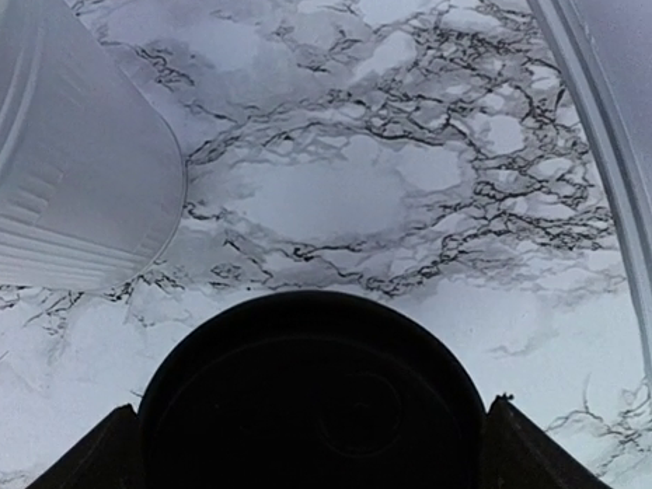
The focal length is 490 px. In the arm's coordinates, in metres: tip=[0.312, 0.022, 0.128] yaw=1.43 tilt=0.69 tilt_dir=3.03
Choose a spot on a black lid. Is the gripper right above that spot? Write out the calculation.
Black lid: at (307, 411)
Where the gripper would land: (312, 435)
Error right in the picture ~ -0.001 m
Error up in the picture ~ 0.006 m
Picture right, in the arm's axes = (cos(yaw), sin(yaw)) = (cos(1.43), sin(1.43)) = (0.140, 0.990)
Picture up, in the arm's axes = (-sin(yaw), cos(yaw)) = (-0.990, 0.140)
Move = error right * picture right + error up * picture up = -0.001 * (0.140, 0.990) + 0.006 * (-0.990, 0.140) = (-0.006, 0.000) m
Goal = tip + move = (0.312, 0.022) + (-0.006, 0.000) = (0.306, 0.022) m
Distance to move = sqrt((-0.006)**2 + 0.000**2) = 0.006 m
Lined up (within 0.02 m)? 0.006 < 0.02, so yes
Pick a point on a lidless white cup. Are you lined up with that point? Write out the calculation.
Lidless white cup: at (52, 187)
Where the gripper would land: (312, 435)
Error right in the picture ~ -0.070 m
Error up in the picture ~ 0.059 m
Picture right, in the arm's axes = (cos(yaw), sin(yaw)) = (cos(1.43), sin(1.43)) = (0.140, 0.990)
Picture up, in the arm's axes = (-sin(yaw), cos(yaw)) = (-0.990, 0.140)
Move = error right * picture right + error up * picture up = -0.070 * (0.140, 0.990) + 0.059 * (-0.990, 0.140) = (-0.068, -0.061) m
Goal = tip + move = (0.312, 0.022) + (-0.068, -0.061) = (0.244, -0.039) m
Distance to move = sqrt((-0.068)**2 + (-0.061)**2) = 0.091 m
Lined up (within 0.02 m)? 0.091 >= 0.02, so no
